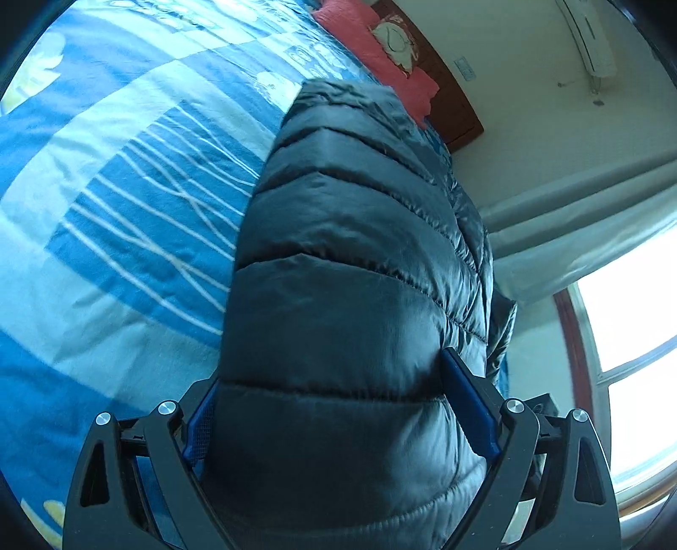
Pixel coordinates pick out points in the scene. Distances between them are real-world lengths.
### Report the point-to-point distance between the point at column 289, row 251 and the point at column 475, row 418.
8.8 cm

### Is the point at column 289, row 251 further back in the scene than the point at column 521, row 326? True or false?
false

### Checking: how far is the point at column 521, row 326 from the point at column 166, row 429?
103.6 cm

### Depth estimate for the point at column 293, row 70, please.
28.6 cm

